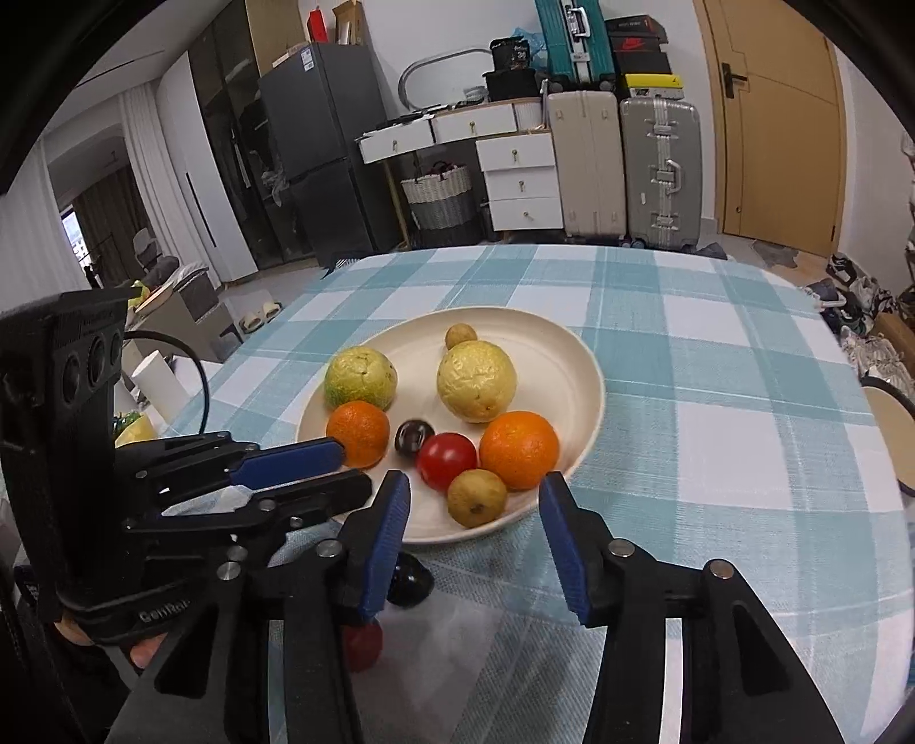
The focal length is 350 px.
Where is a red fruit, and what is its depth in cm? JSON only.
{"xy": [361, 644], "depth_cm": 11.3}
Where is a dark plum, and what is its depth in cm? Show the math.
Position in the image: (412, 437)
Opposite edges: (398, 454), (424, 420)
Apparent size = sqrt((424 - 398)^2 + (454 - 420)^2) = 43 px
Real size ≈ 2.4 cm
Depth = focal length * real size / apparent size = 350 * 2.4 / 43 = 19.5 cm
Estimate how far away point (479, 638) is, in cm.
12.8
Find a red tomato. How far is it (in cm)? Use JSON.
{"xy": [446, 460], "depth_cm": 16.8}
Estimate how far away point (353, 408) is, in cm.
19.4
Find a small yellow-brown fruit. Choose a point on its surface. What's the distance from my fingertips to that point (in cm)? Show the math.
Where the fingertips would meet: pixel (477, 493), depth ≈ 12.9 cm
Small yellow-brown fruit: pixel (476, 496), depth ≈ 15.0 cm
Ahead = object depth - fingertip depth = 15.0 - 12.9 = 2.1 cm
Right of the fingertips ≈ -0.1 cm
Down from the fingertips ≈ 0.7 cm
Distance = sqrt(ahead^2 + right^2 + down^2) = sqrt(2.1^2 + (-0.1)^2 + 0.7^2) = 2.2 cm
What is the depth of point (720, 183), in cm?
129.2
